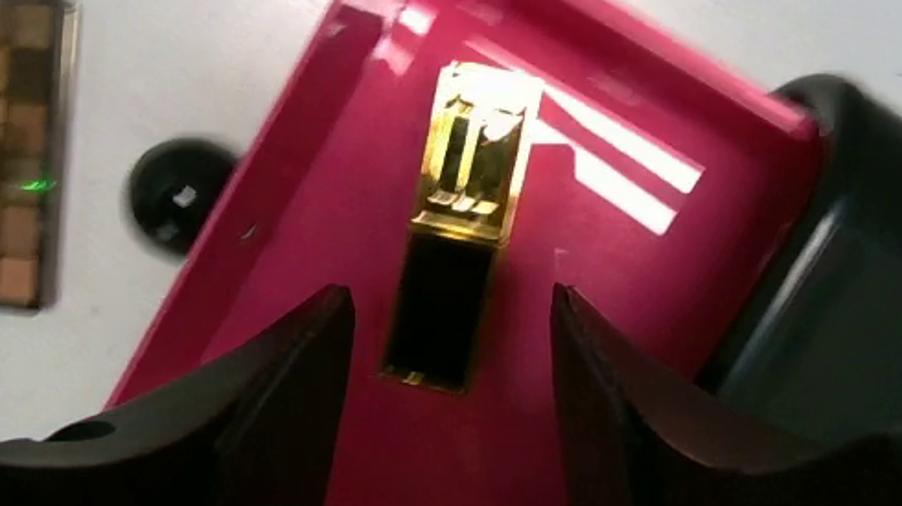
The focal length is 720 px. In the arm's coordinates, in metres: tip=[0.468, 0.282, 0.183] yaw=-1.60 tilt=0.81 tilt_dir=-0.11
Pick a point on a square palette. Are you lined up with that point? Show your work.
Square palette: pixel (4, 52)
Where the gripper would land, going straight down: (446, 284)
Gap right in the picture: about -0.170 m
Gap up in the picture: about 0.069 m
Picture right, in the arm's axes = (cos(yaw), sin(yaw)) = (cos(-1.60), sin(-1.60)) = (-0.029, -1.000)
Picture up, in the arm's axes = (-sin(yaw), cos(yaw)) = (1.000, -0.029)
Move = gap right * picture right + gap up * picture up = -0.170 * (-0.029, -1.000) + 0.069 * (1.000, -0.029) = (0.074, 0.168) m
New position = tip + move = (0.468, 0.282) + (0.074, 0.168) = (0.542, 0.450) m
Distance to move = sqrt(0.074^2 + 0.168^2) = 0.184 m
Lined up (within 0.02 m)? 0.184 >= 0.02, so no
